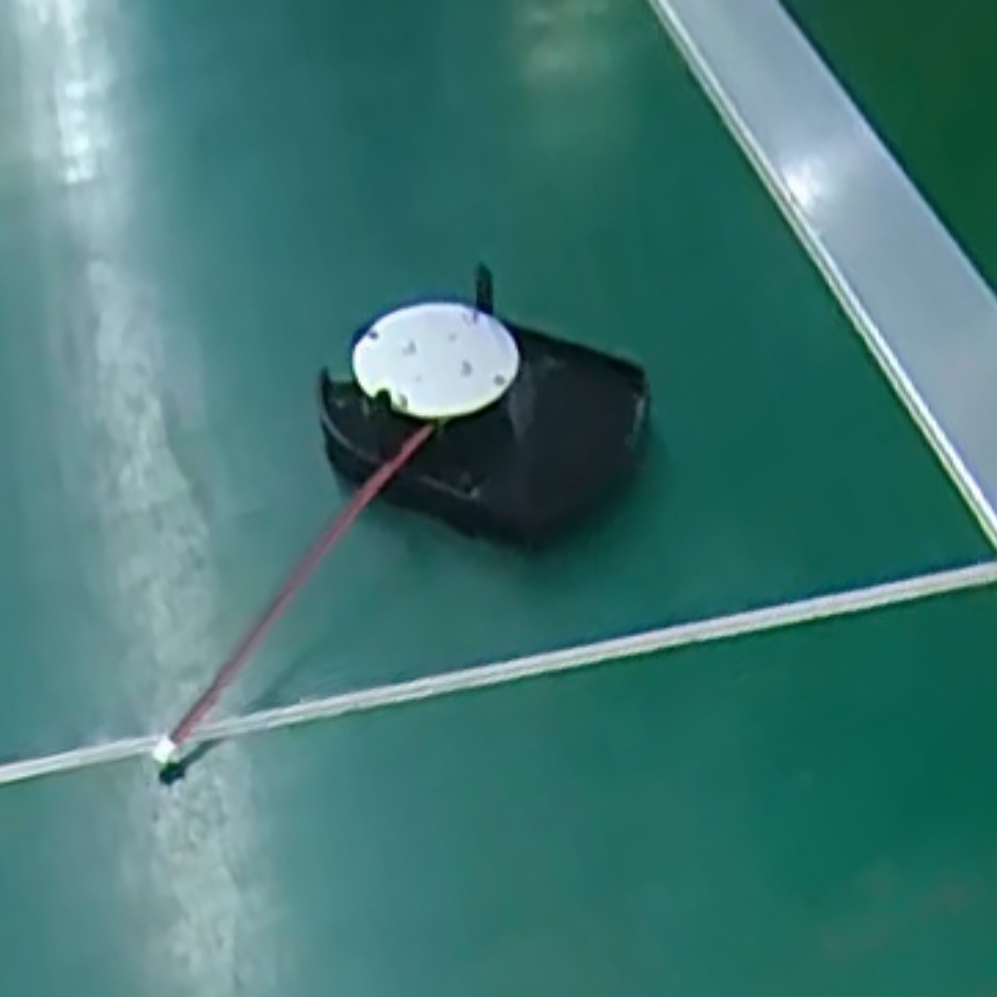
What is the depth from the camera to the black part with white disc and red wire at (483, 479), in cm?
36.1
